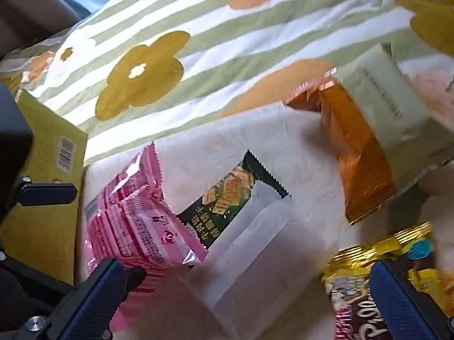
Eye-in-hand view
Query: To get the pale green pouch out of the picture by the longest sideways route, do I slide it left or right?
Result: Left.
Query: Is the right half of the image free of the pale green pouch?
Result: No.
